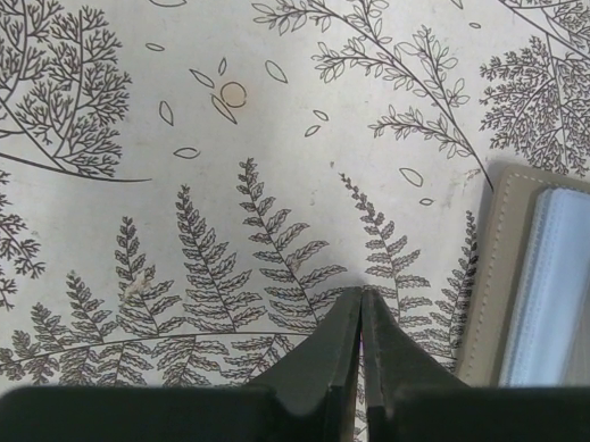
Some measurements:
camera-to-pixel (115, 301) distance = 5.7 inches
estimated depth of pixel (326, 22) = 5.8 inches
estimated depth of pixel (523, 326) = 5.8 inches
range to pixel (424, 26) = 5.9 inches
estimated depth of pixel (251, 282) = 5.8 inches
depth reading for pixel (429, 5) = 5.9 inches
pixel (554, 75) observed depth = 6.1 inches
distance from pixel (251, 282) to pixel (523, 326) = 3.4 inches
